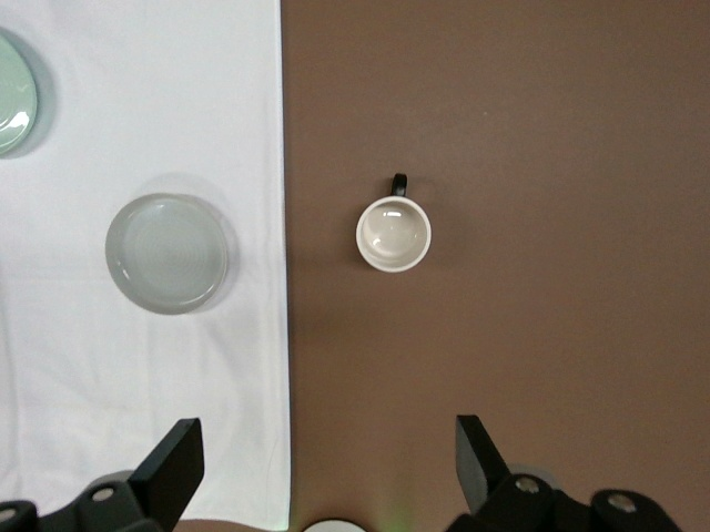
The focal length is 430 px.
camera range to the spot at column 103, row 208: 64.6 centimetres.
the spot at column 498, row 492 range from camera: 10.3 centimetres.
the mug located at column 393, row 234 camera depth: 62.8 centimetres.
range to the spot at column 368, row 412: 67.8 centimetres.
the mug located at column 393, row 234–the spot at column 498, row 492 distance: 53.5 centimetres.
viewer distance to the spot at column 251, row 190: 63.1 centimetres.
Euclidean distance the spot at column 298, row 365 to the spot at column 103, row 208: 38.1 centimetres.
